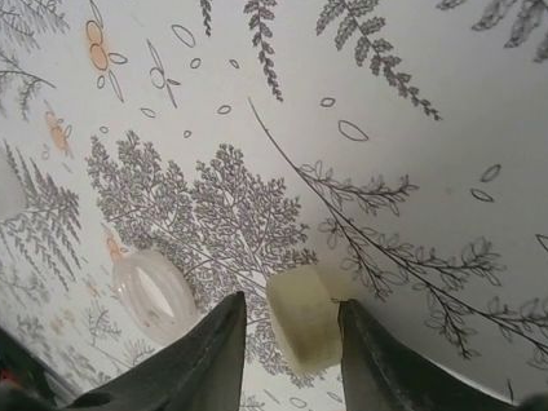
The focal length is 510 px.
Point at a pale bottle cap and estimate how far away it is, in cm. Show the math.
Location: (305, 319)
Opposite edges: (301, 266), (317, 369)
Size in pixels = √((317 − 301)² + (369 − 266)²) = 104 px
Physical size ≈ 3.1 cm
Distance from the camera = focal length × physical size ÷ size in pixels = 510 × 3.1 ÷ 104 = 15.2 cm
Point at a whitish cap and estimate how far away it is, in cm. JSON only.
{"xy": [0, 188], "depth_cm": 29.7}
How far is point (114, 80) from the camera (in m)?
0.175
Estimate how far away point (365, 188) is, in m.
0.127
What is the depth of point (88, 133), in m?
0.203
